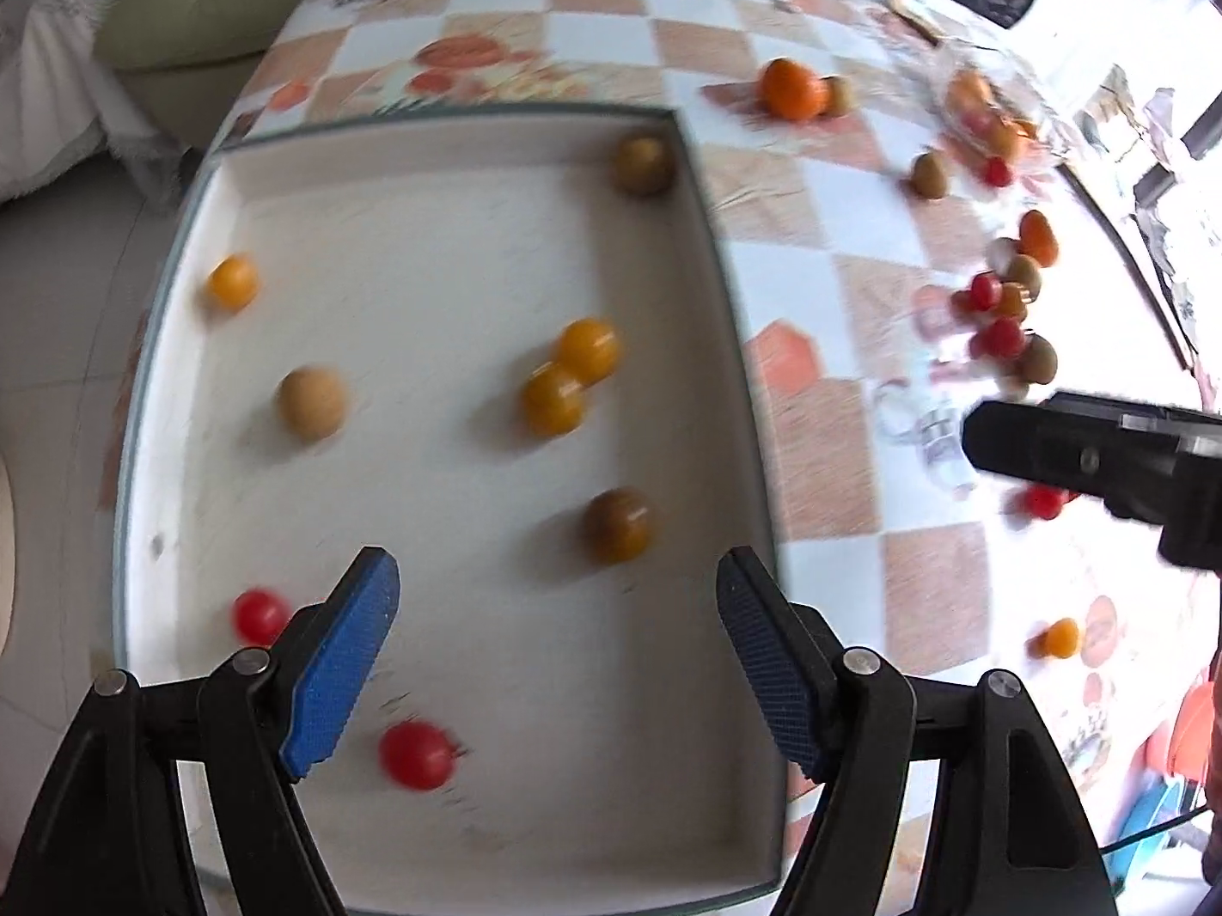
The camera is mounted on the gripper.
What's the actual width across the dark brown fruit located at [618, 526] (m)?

I'd estimate 0.020 m.

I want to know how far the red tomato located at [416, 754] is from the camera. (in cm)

Roughly 12.4 cm.

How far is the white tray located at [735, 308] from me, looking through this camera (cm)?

Looks like 16.0 cm.

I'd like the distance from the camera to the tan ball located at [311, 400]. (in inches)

6.1 in, roughly.

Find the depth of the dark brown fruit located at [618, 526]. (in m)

Maybe 0.151 m.

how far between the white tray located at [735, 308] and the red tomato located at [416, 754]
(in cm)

Looks like 16.6 cm.

